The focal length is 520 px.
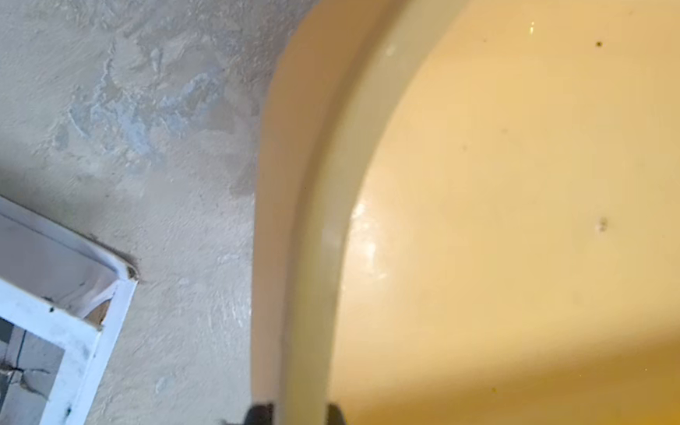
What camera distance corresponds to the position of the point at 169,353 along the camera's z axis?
0.24 meters

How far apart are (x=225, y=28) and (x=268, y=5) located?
1.9cm

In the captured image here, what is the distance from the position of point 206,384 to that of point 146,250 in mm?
66

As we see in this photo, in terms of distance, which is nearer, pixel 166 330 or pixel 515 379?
pixel 515 379

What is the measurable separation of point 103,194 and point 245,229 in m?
0.06

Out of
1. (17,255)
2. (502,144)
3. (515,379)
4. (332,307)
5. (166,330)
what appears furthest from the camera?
(166,330)

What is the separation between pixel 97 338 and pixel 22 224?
0.07 meters

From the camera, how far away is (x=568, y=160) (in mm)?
155

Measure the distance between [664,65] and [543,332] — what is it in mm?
83

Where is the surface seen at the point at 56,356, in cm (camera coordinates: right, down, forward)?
(-10.6, 4.9, 19.7)

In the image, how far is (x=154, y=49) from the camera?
19.7 centimetres

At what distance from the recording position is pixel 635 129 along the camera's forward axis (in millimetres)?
159

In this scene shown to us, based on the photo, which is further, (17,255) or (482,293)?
(17,255)

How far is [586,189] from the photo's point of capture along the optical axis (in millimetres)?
161

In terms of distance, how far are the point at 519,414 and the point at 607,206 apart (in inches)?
2.67

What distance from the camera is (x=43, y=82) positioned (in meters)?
0.20

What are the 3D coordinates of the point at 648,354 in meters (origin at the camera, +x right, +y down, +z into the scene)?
(0.105, 0.044, 0.196)

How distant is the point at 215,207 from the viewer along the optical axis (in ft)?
0.72

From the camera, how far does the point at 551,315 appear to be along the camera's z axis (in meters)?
0.18

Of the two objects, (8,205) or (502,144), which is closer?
(502,144)

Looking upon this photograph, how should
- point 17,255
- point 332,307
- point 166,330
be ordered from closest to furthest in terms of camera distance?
point 332,307 < point 17,255 < point 166,330

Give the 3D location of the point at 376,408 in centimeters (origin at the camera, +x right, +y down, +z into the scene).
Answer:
(1.0, 5.2, 16.3)

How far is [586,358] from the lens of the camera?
18.7 cm
